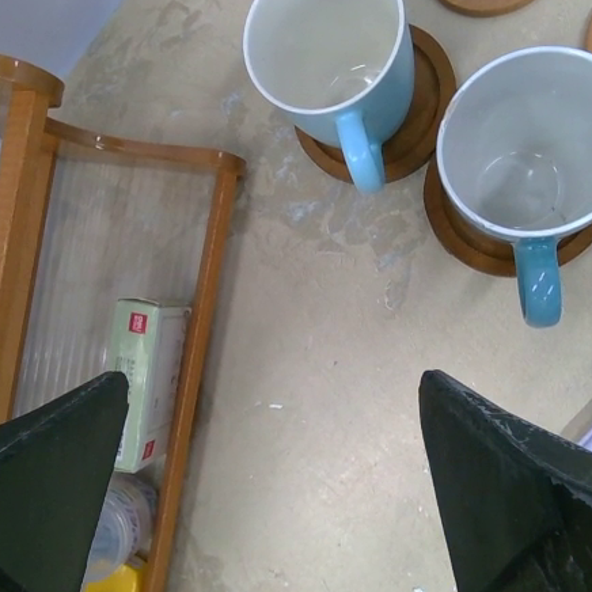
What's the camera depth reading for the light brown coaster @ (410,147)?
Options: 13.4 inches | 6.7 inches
13.4 inches
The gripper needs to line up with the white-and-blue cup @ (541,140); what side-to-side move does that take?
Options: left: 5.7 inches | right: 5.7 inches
right: 5.7 inches
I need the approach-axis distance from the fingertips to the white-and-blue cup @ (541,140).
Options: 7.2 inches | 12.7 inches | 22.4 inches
7.2 inches
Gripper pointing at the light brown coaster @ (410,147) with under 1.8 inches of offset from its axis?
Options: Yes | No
No
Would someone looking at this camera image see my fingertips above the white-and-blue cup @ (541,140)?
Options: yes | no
no
